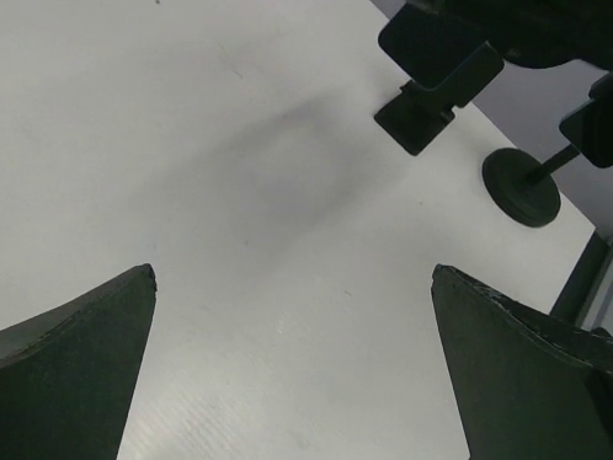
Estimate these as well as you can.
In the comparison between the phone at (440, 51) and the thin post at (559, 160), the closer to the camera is the phone.
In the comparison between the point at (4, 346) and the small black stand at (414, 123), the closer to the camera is the point at (4, 346).
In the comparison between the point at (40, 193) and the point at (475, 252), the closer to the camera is the point at (40, 193).
